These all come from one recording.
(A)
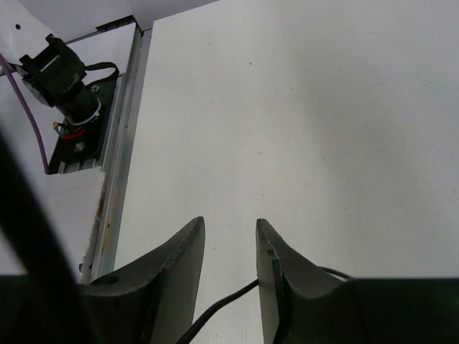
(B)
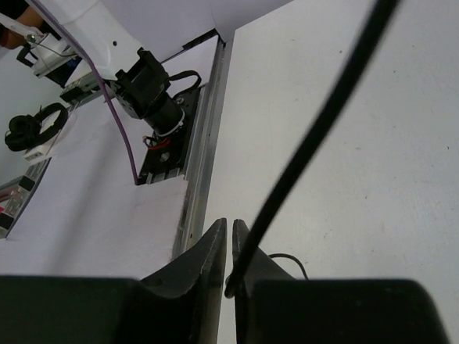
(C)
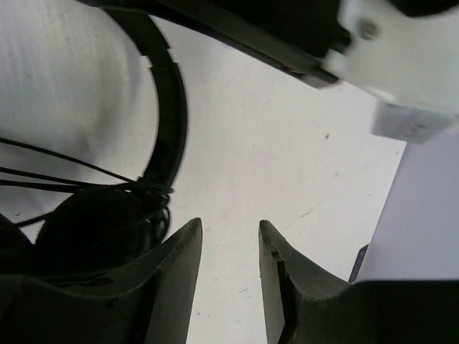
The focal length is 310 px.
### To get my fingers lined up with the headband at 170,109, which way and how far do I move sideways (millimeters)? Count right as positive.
-36

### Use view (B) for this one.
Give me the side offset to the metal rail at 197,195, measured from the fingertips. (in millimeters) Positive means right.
-61

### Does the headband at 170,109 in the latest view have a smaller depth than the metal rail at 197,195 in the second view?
Yes.

